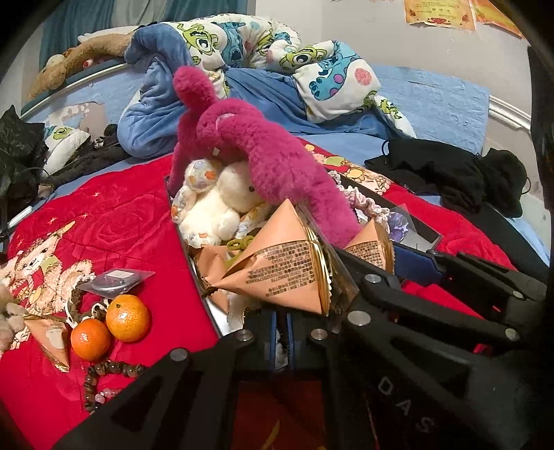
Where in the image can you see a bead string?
(103, 377)

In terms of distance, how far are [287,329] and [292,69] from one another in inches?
39.05

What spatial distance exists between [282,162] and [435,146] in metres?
0.493

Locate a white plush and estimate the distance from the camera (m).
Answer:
[215, 207], 0.178 m

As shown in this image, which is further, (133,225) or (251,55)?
(251,55)

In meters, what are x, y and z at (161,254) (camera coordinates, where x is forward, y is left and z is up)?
(0.211, 0.129, -0.019)

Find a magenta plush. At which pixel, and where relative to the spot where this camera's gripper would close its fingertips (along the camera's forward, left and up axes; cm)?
(262, 152), offset (-0.5, 0.9, 8.8)

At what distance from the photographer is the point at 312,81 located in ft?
2.096

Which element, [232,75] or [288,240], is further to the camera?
[232,75]

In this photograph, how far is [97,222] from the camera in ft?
0.861

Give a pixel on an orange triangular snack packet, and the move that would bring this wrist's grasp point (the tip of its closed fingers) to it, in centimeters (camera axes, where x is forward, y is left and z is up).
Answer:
(280, 270), offset (-4.3, -0.2, 2.1)

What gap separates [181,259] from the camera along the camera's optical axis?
0.205m

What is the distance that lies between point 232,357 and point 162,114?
29.04 inches

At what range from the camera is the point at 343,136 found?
2.214 ft

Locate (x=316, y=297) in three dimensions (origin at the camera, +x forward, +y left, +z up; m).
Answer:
(0.088, -0.017, -0.026)

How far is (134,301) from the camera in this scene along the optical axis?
0.134m

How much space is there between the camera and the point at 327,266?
95 millimetres

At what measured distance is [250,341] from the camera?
0.073 meters

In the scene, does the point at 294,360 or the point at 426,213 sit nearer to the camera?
the point at 294,360

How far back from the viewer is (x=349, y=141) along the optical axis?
62.1 cm

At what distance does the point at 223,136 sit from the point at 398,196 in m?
0.275
